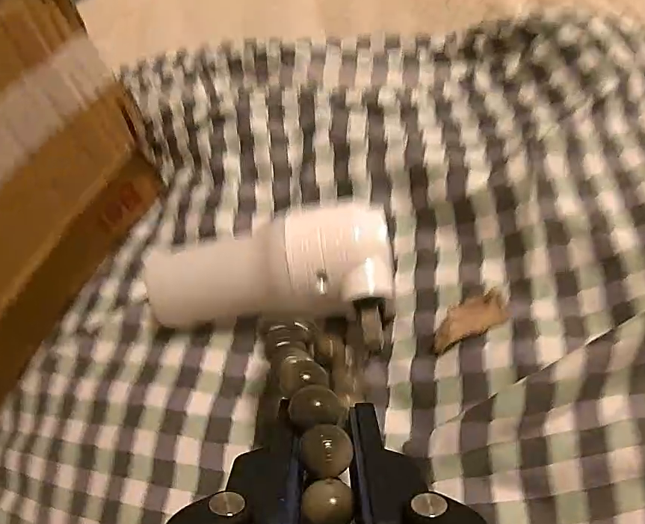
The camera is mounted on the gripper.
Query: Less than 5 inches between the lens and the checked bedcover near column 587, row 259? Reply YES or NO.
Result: NO.
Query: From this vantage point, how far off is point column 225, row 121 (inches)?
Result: 10.1 inches.
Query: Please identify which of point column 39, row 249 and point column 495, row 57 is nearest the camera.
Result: Point column 39, row 249.
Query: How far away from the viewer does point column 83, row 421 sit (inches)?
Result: 6.6 inches.
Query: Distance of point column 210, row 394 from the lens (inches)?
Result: 6.7 inches.
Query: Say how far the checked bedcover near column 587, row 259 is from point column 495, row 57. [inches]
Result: 5.3 inches.
